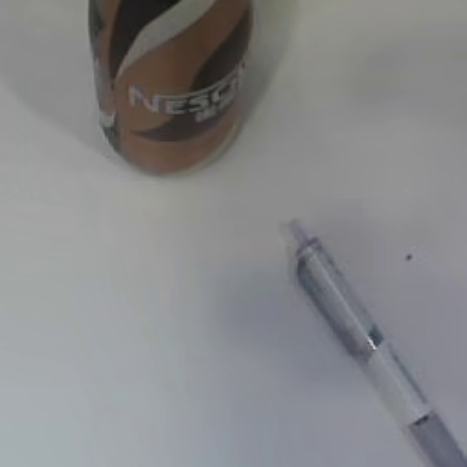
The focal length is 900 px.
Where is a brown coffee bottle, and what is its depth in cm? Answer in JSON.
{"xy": [173, 54], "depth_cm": 29.4}
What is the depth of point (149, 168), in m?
0.366
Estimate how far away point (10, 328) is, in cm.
35.9
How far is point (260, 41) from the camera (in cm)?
39.4
